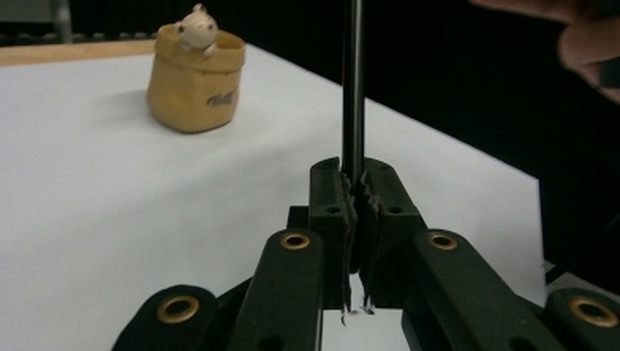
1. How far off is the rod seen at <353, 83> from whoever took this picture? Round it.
4 in
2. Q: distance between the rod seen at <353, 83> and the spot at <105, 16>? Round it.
91 in
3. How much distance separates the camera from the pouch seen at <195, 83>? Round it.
11 in
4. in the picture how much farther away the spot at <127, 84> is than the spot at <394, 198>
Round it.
11 in
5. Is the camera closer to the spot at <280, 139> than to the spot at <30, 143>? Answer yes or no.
no
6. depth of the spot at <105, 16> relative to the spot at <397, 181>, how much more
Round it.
71 in
